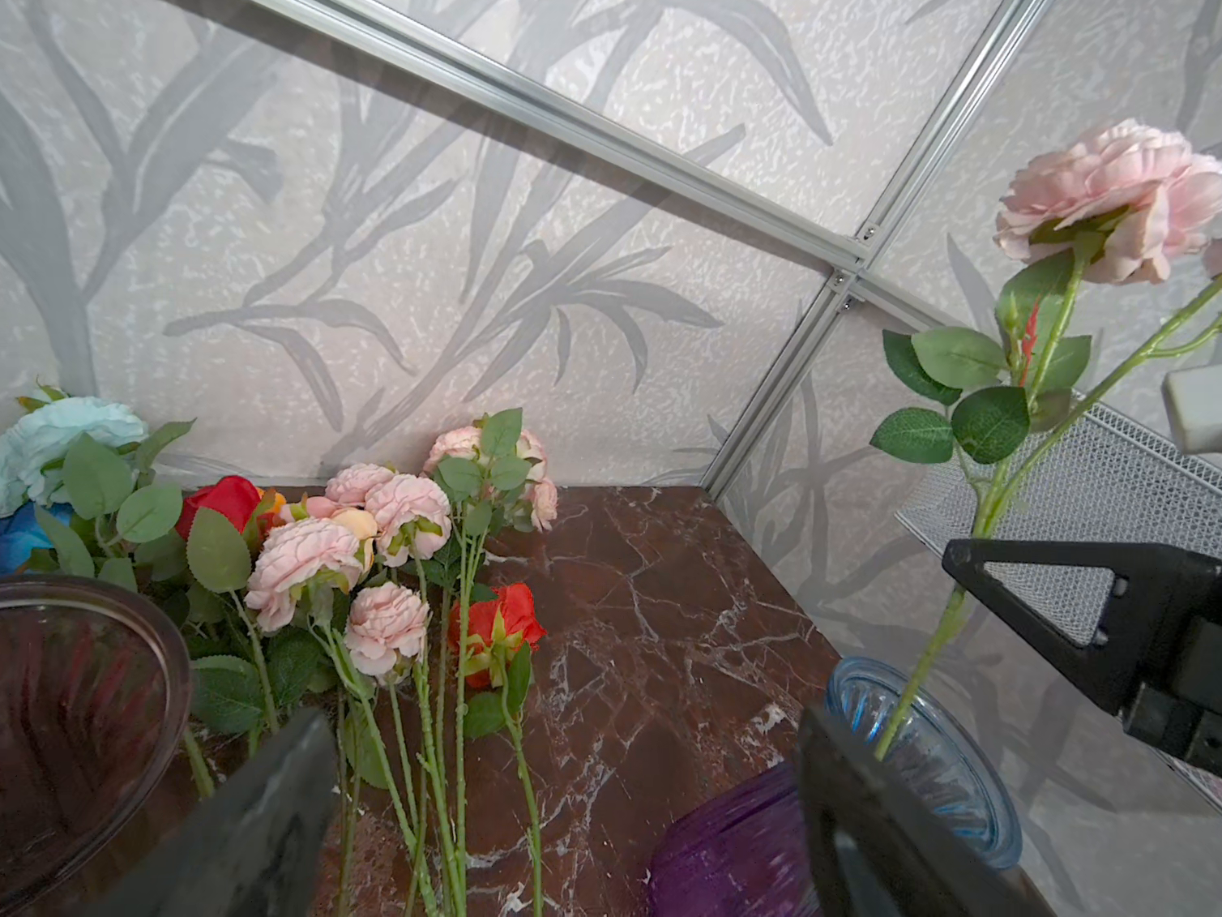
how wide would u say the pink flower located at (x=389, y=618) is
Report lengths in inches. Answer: roughly 2.2 inches
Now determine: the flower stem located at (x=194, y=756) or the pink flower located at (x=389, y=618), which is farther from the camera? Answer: the pink flower
